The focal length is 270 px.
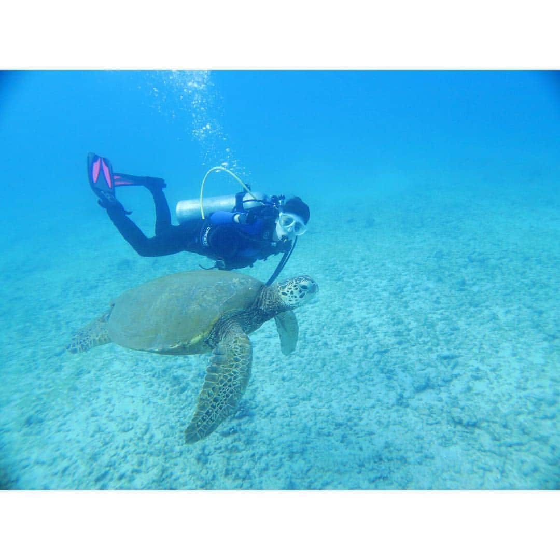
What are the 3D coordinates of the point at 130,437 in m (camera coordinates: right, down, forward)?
(-1.71, 1.80, 3.10)

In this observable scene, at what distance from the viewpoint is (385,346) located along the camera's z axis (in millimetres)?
4133

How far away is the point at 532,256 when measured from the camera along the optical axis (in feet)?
21.9

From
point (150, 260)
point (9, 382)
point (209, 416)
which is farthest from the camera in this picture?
point (150, 260)

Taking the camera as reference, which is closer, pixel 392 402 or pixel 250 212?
pixel 392 402

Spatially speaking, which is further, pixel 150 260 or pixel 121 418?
pixel 150 260

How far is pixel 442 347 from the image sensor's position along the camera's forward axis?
13.3 feet

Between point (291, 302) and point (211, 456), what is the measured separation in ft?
6.37

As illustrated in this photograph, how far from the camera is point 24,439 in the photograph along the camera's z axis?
3205 millimetres

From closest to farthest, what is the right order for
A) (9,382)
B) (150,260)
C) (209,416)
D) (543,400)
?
(209,416) < (543,400) < (9,382) < (150,260)

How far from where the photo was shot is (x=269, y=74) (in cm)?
5641

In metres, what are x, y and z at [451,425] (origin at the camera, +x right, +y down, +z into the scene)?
(1.88, 1.59, 2.97)

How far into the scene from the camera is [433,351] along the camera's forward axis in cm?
398

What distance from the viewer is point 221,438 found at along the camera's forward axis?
2.99 m

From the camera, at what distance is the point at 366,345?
420 centimetres

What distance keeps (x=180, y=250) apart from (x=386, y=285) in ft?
14.1

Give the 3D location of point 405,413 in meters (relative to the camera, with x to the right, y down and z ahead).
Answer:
(1.45, 1.54, 3.14)

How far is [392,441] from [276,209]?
3311 mm

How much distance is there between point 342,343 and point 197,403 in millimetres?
2402

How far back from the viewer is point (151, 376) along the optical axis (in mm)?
3961

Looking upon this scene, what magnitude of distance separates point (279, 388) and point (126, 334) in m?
2.03

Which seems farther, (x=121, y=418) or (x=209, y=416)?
(x=121, y=418)

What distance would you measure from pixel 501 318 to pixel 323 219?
9.29m
